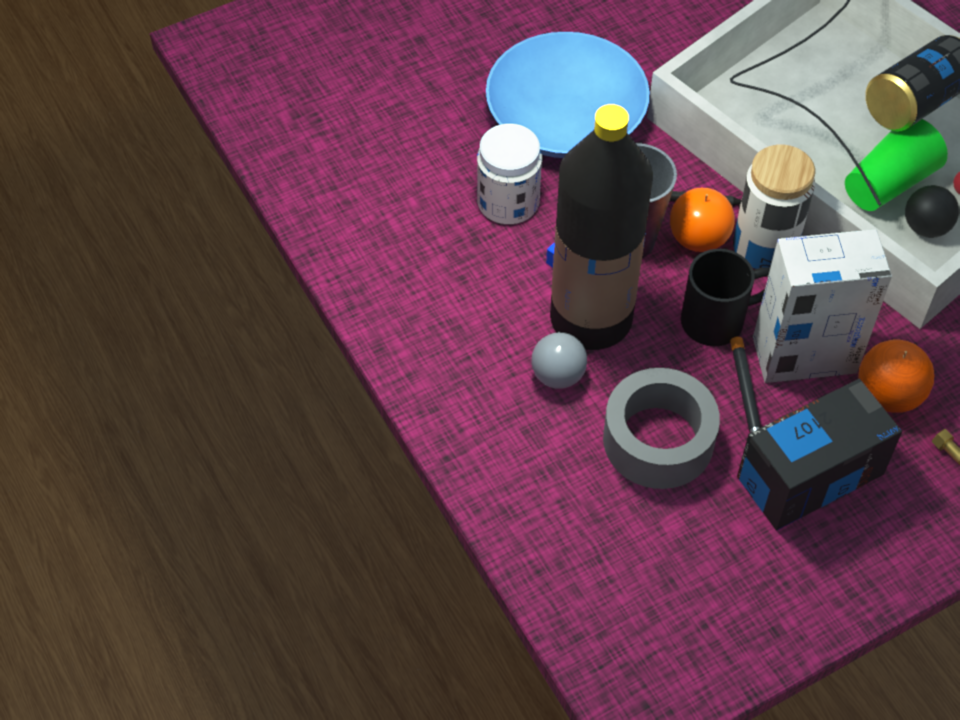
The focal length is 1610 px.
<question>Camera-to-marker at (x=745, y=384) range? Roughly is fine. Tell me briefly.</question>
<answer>It's about 164 cm away.</answer>
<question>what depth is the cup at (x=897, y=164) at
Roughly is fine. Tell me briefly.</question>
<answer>174 cm.</answer>
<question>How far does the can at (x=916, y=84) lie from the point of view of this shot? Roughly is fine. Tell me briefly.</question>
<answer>It's about 171 cm away.</answer>
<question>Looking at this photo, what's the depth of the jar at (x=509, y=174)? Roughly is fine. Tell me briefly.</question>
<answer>Looks like 170 cm.</answer>
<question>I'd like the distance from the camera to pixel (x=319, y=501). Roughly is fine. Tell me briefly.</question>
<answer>About 258 cm from the camera.</answer>
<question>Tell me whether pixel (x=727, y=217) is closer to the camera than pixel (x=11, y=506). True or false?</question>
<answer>True</answer>
